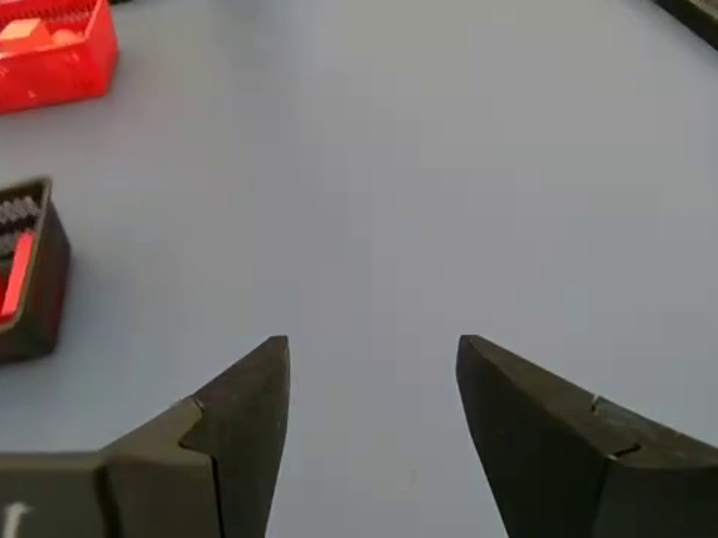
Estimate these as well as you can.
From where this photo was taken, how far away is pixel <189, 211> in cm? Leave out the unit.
33.2
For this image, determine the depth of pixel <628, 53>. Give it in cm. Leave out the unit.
40.5
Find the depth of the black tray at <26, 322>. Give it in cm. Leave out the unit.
24.0
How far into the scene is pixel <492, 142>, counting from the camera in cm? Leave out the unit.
35.2
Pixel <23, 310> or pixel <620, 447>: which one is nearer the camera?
pixel <620, 447>
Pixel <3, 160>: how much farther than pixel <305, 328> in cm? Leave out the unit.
11.1
